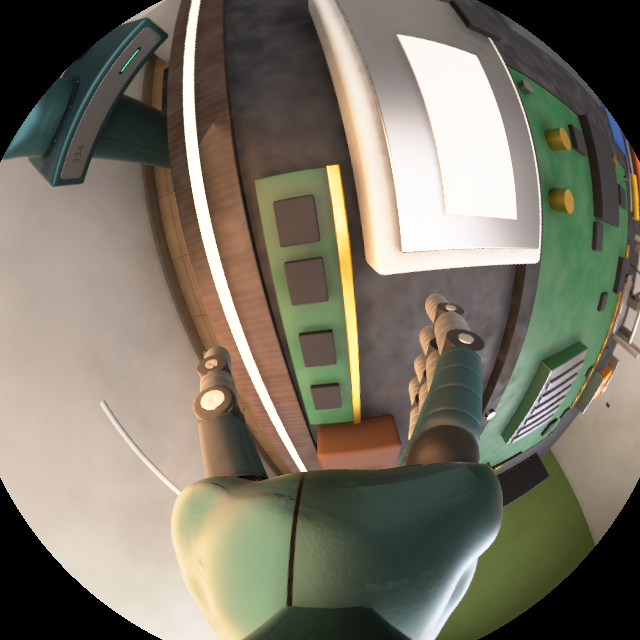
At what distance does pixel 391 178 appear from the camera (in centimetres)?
13.2

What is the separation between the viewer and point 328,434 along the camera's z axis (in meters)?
0.307

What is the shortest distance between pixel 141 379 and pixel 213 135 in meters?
0.936

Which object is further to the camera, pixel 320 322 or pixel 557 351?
pixel 557 351

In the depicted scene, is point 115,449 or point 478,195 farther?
point 115,449

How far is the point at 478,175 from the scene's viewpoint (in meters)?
0.115

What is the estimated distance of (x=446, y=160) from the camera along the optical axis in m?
0.113

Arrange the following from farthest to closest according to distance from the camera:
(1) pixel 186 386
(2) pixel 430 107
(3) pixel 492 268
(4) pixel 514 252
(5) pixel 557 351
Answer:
(1) pixel 186 386 → (5) pixel 557 351 → (3) pixel 492 268 → (4) pixel 514 252 → (2) pixel 430 107

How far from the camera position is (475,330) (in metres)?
0.255

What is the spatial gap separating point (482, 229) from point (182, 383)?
4.069ft

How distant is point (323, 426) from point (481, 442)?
1.454 feet

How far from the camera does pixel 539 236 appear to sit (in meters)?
0.138

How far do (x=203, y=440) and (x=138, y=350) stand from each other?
3.096ft

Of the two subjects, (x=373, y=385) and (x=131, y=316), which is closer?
(x=373, y=385)

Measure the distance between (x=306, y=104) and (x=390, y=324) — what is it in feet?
0.887

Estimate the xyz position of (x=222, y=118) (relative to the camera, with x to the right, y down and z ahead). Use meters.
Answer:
(-0.100, -0.207, 0.134)

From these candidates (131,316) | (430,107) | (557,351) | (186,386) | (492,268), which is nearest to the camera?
(430,107)

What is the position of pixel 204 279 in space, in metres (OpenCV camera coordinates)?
(-0.130, -0.045, 0.215)

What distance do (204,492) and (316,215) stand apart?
0.198m

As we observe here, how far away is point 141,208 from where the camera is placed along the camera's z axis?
2.252 feet

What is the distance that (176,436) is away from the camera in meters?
0.774

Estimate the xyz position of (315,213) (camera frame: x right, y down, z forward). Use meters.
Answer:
(-0.004, -0.095, 0.176)

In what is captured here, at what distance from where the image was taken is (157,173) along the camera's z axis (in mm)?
712
